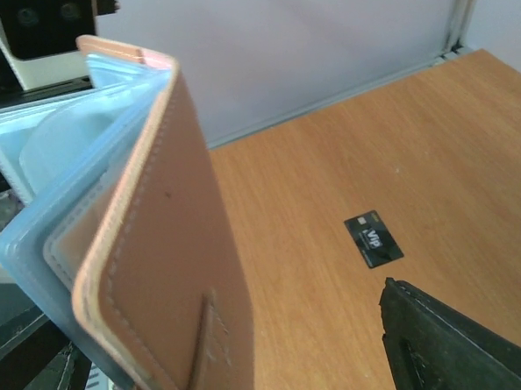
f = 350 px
Relative to the gripper, the card holder at (x=122, y=249) is on the left.
